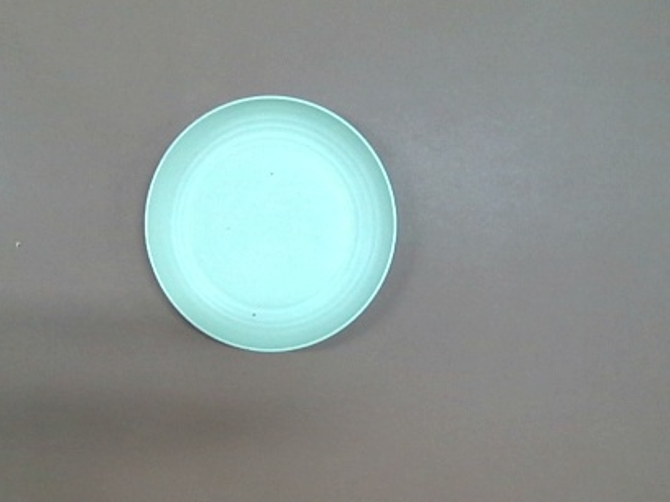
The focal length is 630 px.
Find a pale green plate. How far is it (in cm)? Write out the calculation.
Pixel: (269, 206)
Edges: (270, 96), (270, 351)
Size in pixels = 351 - 96 = 255 px
True size ≈ 22.4 cm
Depth = focal length · true size / size in pixels = 630 · 22.4 / 255 = 55.3 cm
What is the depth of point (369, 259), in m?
0.570
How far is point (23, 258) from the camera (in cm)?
59.3
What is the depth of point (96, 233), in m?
0.587
